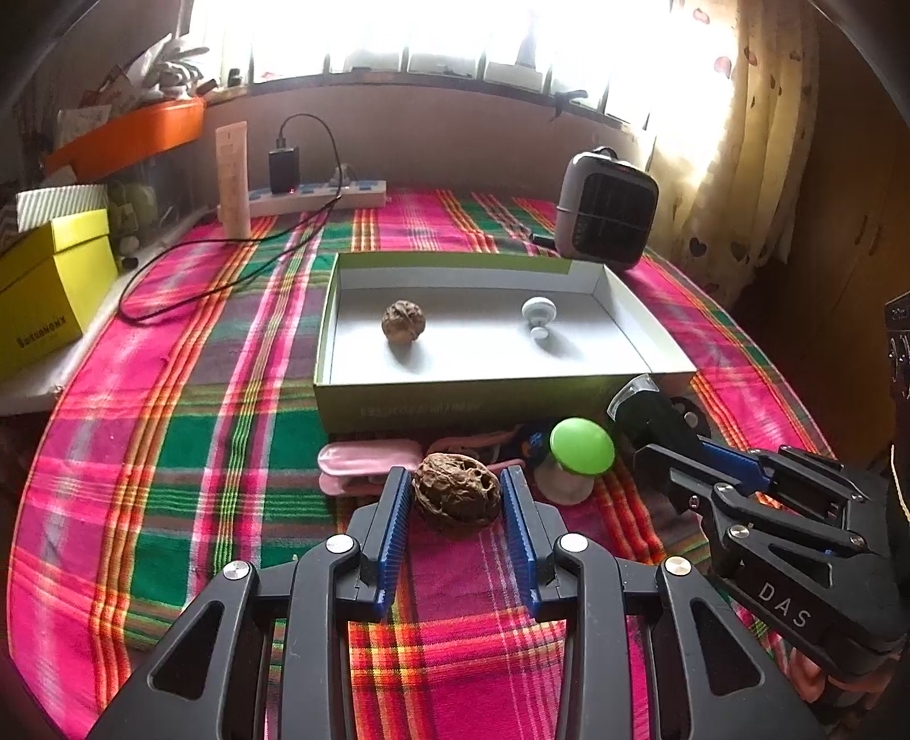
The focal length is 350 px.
Assuming identical actual sizes, which would cover fewer pixels: the power strip or the dark brown walnut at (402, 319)?

the power strip

Suppose a radar at the camera lens pinged once. Would the echo off the dark brown walnut arrive before the echo off the power strip?

yes

